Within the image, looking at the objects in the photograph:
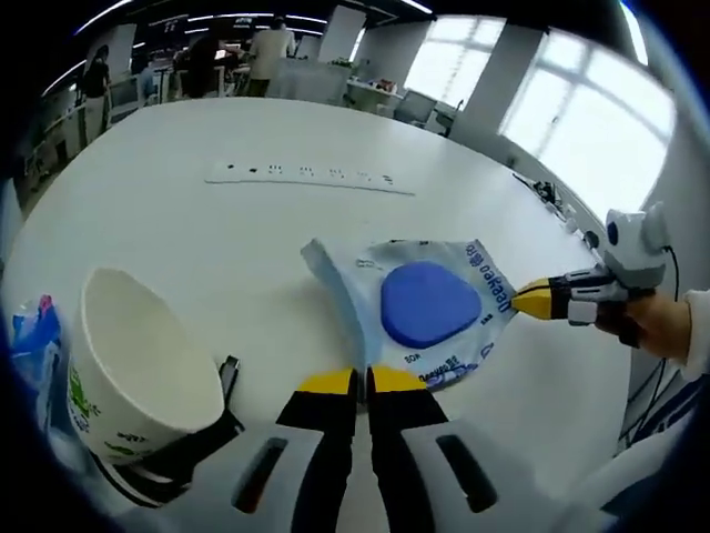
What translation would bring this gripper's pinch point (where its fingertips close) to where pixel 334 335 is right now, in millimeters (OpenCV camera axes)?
(-16, -2, 27)

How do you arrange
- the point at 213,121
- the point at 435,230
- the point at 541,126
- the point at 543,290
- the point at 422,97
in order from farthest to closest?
the point at 422,97 → the point at 541,126 → the point at 213,121 → the point at 435,230 → the point at 543,290

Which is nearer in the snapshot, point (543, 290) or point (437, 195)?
point (543, 290)

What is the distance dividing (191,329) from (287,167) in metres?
0.24

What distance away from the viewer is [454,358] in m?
0.15

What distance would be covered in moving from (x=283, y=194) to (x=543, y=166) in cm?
246.3

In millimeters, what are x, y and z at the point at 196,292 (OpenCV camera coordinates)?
(-118, 21, 135)

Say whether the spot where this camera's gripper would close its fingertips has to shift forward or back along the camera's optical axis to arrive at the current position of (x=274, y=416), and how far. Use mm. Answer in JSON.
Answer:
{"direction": "back", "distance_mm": 21}

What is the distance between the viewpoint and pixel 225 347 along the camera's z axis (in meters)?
0.12

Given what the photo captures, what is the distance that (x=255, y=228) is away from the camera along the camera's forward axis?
0.20 metres

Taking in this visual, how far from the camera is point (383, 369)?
0.10 meters

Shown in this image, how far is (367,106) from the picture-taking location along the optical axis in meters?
2.81

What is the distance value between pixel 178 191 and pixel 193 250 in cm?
10.4

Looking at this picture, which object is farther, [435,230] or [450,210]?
[450,210]

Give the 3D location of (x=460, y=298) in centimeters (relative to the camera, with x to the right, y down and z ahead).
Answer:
(8.7, 3.1, 19.4)

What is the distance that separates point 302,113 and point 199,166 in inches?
15.03

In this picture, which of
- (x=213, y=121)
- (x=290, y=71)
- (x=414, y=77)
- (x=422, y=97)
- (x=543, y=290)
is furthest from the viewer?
(x=414, y=77)

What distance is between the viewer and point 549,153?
154.3cm

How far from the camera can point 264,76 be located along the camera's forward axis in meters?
1.63

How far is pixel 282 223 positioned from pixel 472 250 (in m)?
0.20

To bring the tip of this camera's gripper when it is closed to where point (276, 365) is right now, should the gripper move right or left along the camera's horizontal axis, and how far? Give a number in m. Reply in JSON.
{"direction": "left", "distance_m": 0.049}

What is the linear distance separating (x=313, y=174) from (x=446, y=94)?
349.0 cm

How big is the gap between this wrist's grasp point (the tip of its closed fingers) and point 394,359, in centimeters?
2.4

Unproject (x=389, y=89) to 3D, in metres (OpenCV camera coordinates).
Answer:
(0.396, -2.531, 2.708)

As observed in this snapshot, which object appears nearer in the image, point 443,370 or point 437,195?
point 443,370

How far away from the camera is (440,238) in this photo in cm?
27.7

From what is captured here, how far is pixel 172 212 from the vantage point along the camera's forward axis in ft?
0.56
